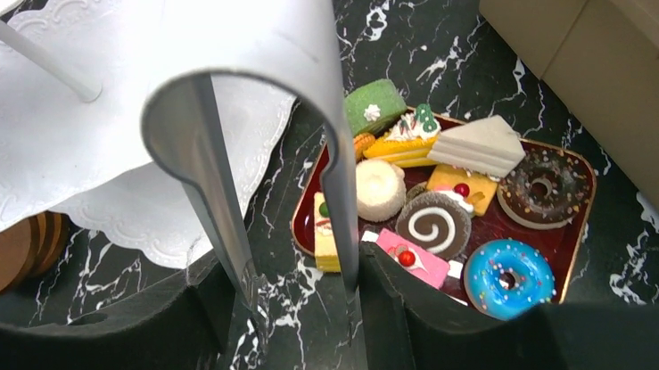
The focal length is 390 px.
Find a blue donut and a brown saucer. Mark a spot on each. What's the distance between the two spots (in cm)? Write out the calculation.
Blue donut: pixel (504, 257), depth ≈ 31.6 cm
Brown saucer: pixel (57, 222), depth ≈ 43.8 cm
Gap across the image ≈ 45.1 cm
Depth gap = 43.8 − 31.6 = 12.2 cm
Straight-line distance = √(gap across the image² + depth gap²) = √(45.1² + 12.2²) = 46.7 cm
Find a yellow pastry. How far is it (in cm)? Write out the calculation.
Location: (325, 250)
Edges: (314, 198), (329, 271)
Size in the image = √((329 − 314)² + (271 − 198)²) = 75 px
Physical size ≈ 6.7 cm
Distance = focal length × physical size ÷ size in the image = 390 × 6.7 ÷ 75 = 34.8 cm
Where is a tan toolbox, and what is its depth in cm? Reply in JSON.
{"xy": [601, 38], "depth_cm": 26.9}
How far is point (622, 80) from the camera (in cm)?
27.2
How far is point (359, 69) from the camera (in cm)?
42.1
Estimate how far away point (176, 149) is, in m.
0.075
